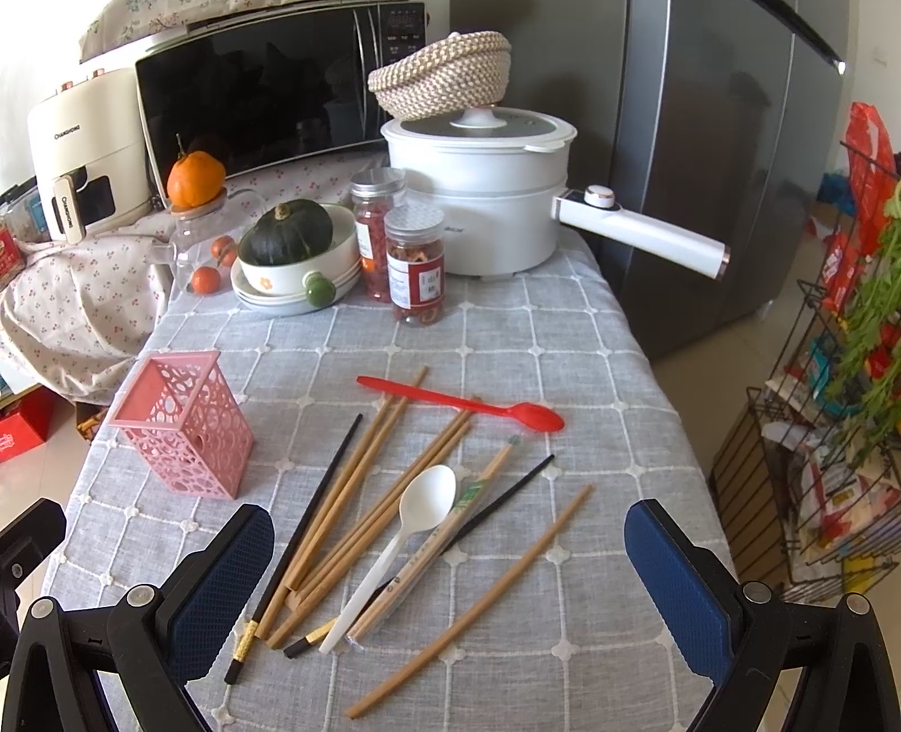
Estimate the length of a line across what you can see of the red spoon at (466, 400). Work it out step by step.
Physical size ≈ 18.1 cm
Edges: (369, 376), (564, 425)
Apparent size = sqrt((564 - 369)^2 + (425 - 376)^2) = 201 px
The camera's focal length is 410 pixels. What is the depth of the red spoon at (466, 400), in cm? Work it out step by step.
Distance = focal length * physical size / apparent size = 410 * 18.1 / 201 = 36.9 cm
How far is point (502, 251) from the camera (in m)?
0.47
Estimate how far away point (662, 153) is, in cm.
45.4
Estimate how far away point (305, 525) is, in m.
0.28
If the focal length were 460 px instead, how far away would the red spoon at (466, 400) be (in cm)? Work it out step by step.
Distance = focal length * physical size / apparent size = 460 * 18.1 / 201 = 41.4 cm
